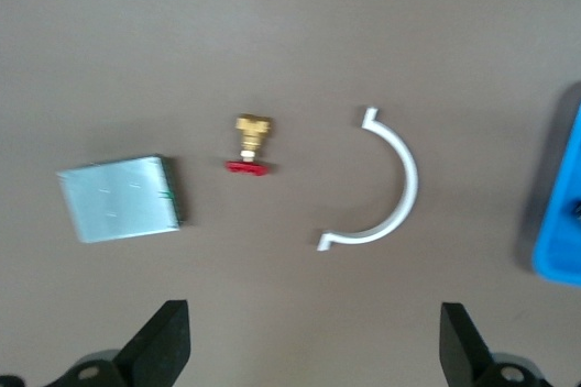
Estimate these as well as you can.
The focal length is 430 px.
To carry something from the valve over to the clip, which direction in the camera image does the arm travel, right or left? Answer: right
If this photo were rotated a quarter turn counterclockwise, would the valve end up above or below the clip? Answer: below
